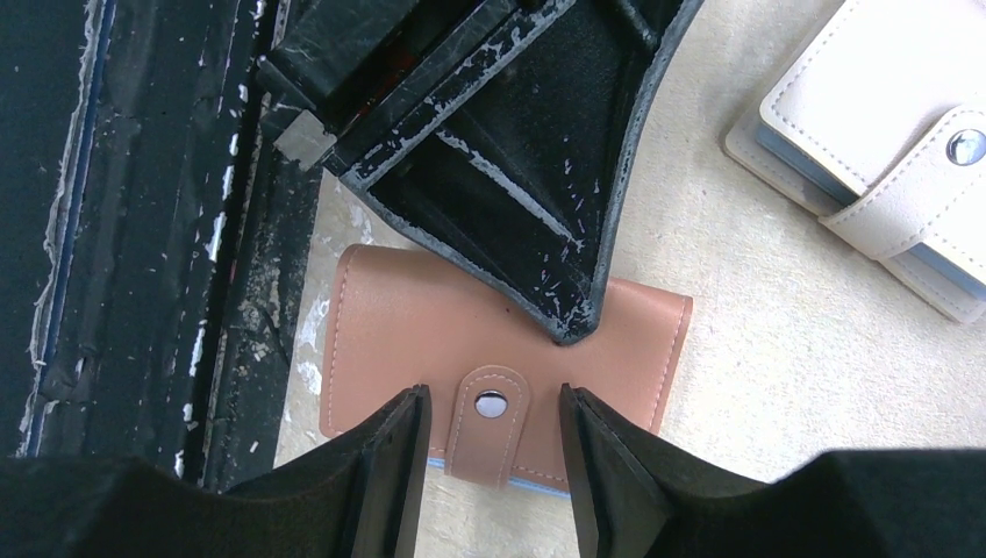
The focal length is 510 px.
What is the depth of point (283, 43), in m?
0.076
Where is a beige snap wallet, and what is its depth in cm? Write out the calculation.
Pixel: (422, 328)
Edge pixels: (326, 349), (666, 398)
Size in the image = sqrt((666 - 326)^2 + (398 - 349)^2) = 344 px
Real size ≈ 10.3 cm
Depth = focal length * real size / size in the image = 510 * 10.3 / 344 = 15.3 cm
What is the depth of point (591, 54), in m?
0.099
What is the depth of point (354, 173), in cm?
9.8
